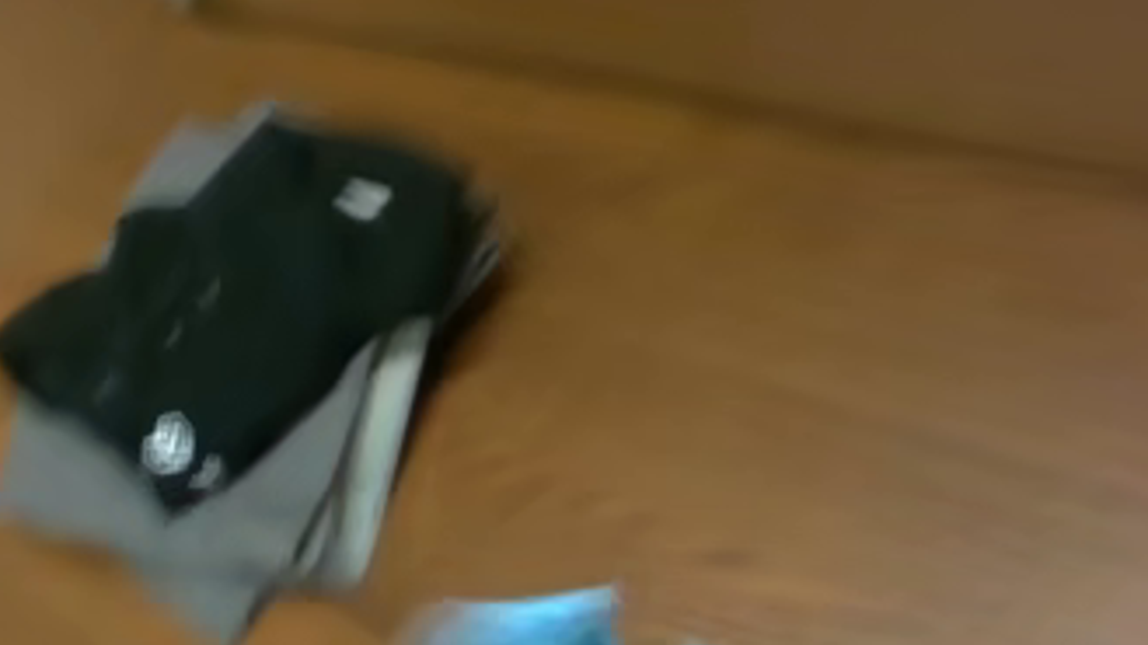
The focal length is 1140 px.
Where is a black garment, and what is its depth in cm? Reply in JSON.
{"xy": [183, 346], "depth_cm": 61.0}
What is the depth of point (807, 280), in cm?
60.3
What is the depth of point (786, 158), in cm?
64.5
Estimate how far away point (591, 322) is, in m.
0.646
